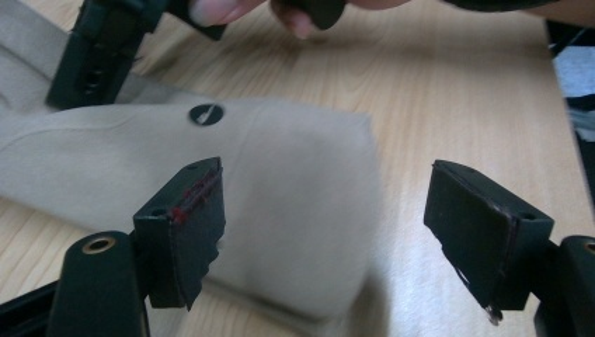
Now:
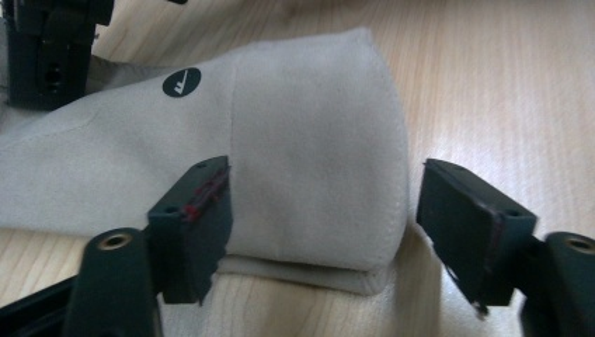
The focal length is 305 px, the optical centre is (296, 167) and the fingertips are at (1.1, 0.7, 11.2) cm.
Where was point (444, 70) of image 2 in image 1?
[427, 135]
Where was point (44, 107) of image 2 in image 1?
[74, 104]
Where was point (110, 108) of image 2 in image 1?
[135, 121]
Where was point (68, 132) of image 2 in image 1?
[91, 132]
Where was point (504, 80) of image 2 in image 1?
[474, 150]
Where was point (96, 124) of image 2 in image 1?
[118, 131]
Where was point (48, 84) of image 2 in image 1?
[85, 85]
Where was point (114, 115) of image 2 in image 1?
[137, 127]
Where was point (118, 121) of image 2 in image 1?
[139, 133]
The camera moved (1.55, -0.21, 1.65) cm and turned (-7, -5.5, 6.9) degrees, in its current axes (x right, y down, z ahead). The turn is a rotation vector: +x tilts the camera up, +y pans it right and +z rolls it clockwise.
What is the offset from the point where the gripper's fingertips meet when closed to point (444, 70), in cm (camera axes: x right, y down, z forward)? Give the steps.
Same point in image 1: (427, 135)
Lens distortion: small
Corrected for the turn = (427, 135) rotated by (7, 5.5, -6.9) degrees = (459, 76)
Shift in x = 459 - 444 = 15 px
Pixels from centre = 459 - 296 = 163 px
Depth = (focal length * move right - pixels from centre * move ahead) / shift = (305 * 1.55 - 163 * 1.65) / 15 = (472.75 - 268.95) / 15 = 203.8 / 15 = 13.6 cm
Right of the camera = (x - centre x) * depth / focal length = (444 - 296) * 13.6 / 305 = 6.6 cm
Down from the camera = (y - centre y) * depth / focal length = (70 - 167) * 13.6 / 305 = -4.3 cm
Offset = (right, down, depth) - fingertips = (6.6, -4.3, 13.6) - (1.1, 0.7, 11.2) = (5.5, -5.0, 2.4) cm
Would the fingertips close on that exact spot? no
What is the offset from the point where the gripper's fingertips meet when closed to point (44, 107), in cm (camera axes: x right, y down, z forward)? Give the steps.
Same point in image 1: (74, 104)
Lens distortion: small
Corrected for the turn = (74, 104) rotated by (7, 5.5, -6.9) degrees = (103, 94)
Shift in x = 103 - 44 = 59 px
Pixels from centre = 103 - 296 = -193 px
Depth = (focal length * move right - pixels from centre * move ahead) / shift = (305 * 1.55 - (-193) * 1.65) / 59 = (472.75 - (-318.45)) / 59 = 791.2 / 59 = 13.4 cm
Right of the camera = (x - centre x) * depth / focal length = (44 - 296) * 13.4 / 305 = -11.1 cm
Down from the camera = (y - centre y) * depth / focal length = (107 - 167) * 13.4 / 305 = -2.6 cm
Offset = (right, down, depth) - fingertips = (-11.1, -2.6, 13.4) - (1.1, 0.7, 11.2) = (-12.2, -3.3, 2.2) cm
Would the fingertips close on that exact spot? no
